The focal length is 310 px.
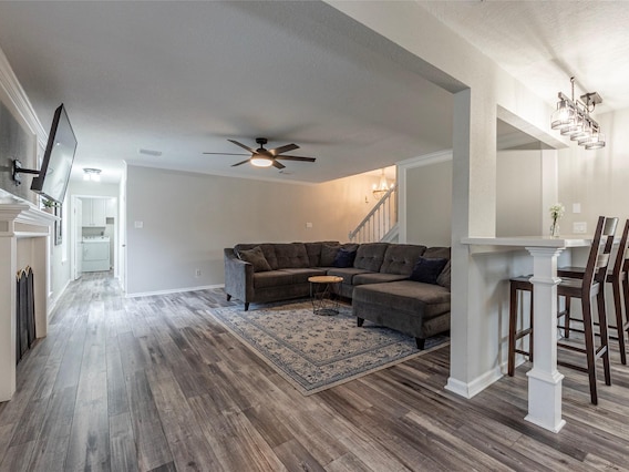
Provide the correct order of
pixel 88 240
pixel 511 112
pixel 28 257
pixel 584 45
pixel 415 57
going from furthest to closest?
pixel 88 240, pixel 28 257, pixel 511 112, pixel 584 45, pixel 415 57

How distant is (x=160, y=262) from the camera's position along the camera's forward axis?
5365 millimetres

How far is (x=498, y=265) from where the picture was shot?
2280 mm

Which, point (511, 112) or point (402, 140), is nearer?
point (511, 112)

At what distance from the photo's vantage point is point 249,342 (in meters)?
2.99

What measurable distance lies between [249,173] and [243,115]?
2913mm

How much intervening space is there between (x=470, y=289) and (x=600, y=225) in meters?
0.81

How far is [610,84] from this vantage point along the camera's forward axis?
257cm

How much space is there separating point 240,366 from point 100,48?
8.06ft

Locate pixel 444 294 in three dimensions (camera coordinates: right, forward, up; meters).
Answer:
(1.26, 2.98, -0.56)

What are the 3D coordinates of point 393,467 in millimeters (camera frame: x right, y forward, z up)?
(361, 1404, -1055)

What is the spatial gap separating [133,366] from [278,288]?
2.28m

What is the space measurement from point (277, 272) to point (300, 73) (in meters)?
3.10

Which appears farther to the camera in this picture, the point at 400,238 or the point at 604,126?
the point at 400,238

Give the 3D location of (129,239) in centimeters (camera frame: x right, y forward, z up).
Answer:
(-311, 510, -6)

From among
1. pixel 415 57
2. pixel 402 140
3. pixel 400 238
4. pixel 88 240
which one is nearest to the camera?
pixel 415 57

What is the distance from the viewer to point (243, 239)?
6.26m

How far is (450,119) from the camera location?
3267mm

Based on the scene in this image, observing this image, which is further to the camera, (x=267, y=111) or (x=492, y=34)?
(x=267, y=111)

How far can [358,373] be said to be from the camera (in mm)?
2325

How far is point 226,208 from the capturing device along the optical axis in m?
6.04

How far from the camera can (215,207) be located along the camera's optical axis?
5.92 m

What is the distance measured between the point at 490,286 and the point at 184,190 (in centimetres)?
513
